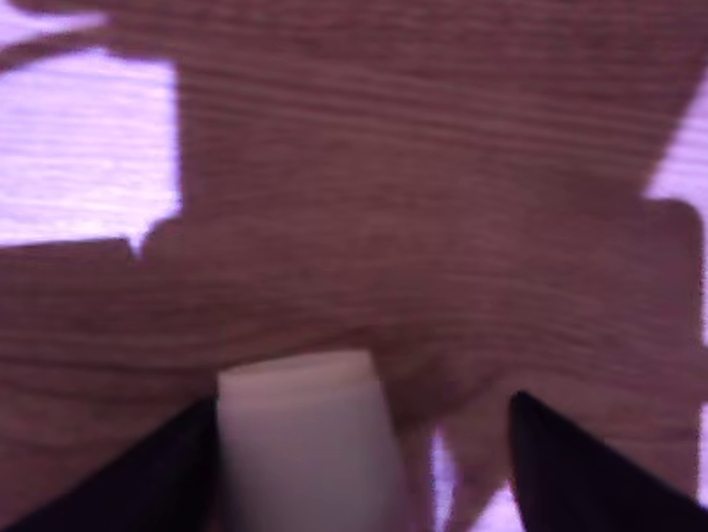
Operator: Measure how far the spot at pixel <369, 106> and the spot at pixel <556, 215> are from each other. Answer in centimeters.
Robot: 3.7 cm.
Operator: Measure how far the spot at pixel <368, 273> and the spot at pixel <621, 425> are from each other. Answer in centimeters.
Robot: 5.4 cm.
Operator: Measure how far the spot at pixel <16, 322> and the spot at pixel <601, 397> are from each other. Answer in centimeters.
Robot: 10.0 cm.
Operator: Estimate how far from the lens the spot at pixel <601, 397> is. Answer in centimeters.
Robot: 14.2 cm.
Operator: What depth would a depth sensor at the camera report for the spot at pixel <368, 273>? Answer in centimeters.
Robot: 13.3 cm.
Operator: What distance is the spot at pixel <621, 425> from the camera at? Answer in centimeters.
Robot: 14.4 cm.
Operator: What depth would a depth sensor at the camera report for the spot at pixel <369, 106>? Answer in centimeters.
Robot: 12.9 cm.
